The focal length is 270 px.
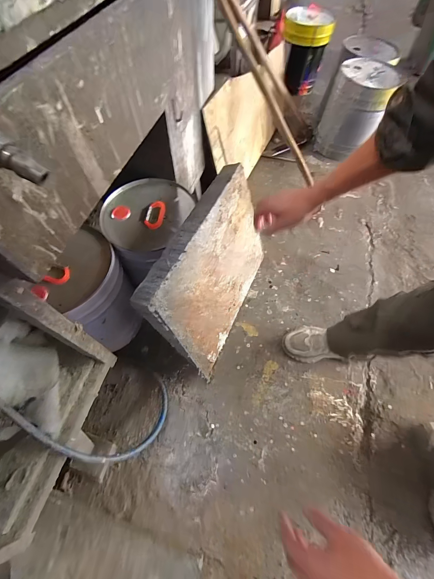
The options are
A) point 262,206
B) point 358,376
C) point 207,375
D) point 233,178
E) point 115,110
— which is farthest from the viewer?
point 358,376

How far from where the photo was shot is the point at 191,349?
702 millimetres

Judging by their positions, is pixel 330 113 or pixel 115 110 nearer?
pixel 115 110

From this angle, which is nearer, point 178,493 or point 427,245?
point 178,493

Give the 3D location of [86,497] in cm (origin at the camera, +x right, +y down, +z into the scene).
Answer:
(-32.6, 51.2, 70.1)

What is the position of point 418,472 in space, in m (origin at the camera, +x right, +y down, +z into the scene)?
(0.530, 0.478, 0.772)

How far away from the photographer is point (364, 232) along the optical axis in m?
1.124

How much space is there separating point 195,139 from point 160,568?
1.113m

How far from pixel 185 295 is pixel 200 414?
38.1cm

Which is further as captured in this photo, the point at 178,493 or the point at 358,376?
the point at 358,376

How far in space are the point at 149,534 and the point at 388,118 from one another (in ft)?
3.080

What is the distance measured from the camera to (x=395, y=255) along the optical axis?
1.077 metres

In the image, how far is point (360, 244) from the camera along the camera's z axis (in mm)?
1096

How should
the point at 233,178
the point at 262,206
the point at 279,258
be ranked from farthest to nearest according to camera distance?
1. the point at 279,258
2. the point at 233,178
3. the point at 262,206

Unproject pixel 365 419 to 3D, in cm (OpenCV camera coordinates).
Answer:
(43.3, 37.4, 83.9)

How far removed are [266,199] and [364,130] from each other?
1.031 m

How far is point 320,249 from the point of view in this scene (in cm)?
107.3

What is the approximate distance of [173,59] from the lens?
559 millimetres

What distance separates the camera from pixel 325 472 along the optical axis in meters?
0.769

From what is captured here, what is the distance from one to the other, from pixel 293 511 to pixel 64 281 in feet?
2.658

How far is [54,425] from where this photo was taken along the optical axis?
557mm

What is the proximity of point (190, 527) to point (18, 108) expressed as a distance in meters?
0.884

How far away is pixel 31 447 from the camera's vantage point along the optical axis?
0.540m
